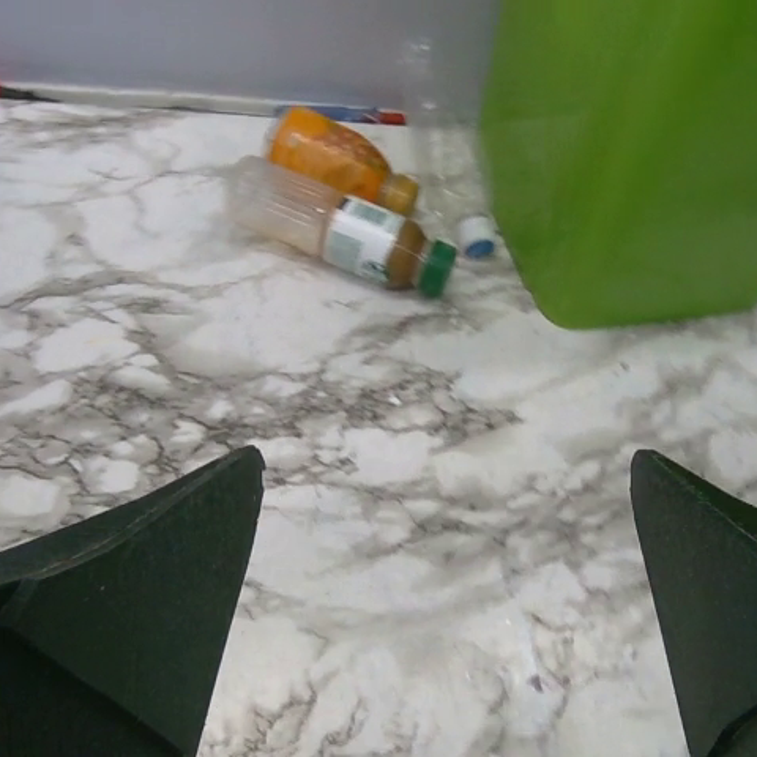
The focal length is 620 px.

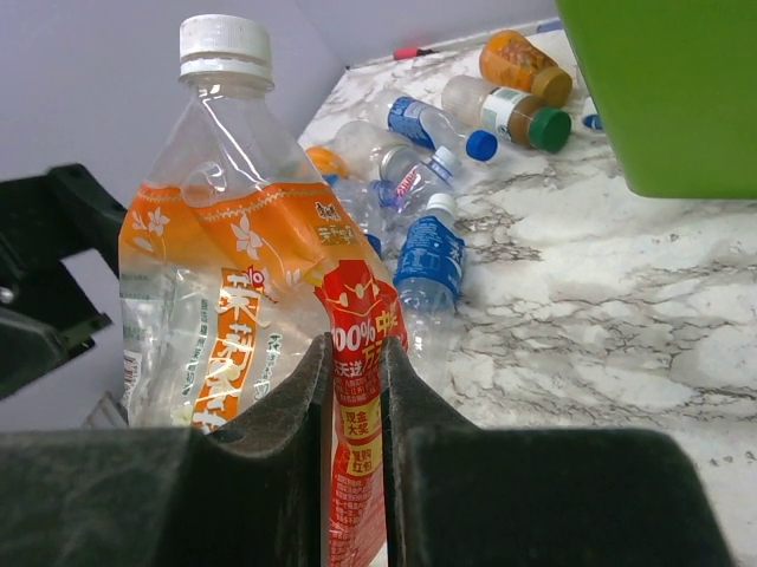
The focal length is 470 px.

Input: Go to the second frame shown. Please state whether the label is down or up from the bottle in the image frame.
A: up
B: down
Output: B
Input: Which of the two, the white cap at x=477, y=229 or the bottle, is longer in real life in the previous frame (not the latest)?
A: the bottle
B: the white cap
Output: A
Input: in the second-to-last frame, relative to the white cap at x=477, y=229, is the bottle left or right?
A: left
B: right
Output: A
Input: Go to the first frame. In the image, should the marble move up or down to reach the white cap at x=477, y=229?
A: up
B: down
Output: A
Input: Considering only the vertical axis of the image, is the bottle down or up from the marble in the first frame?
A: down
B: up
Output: B
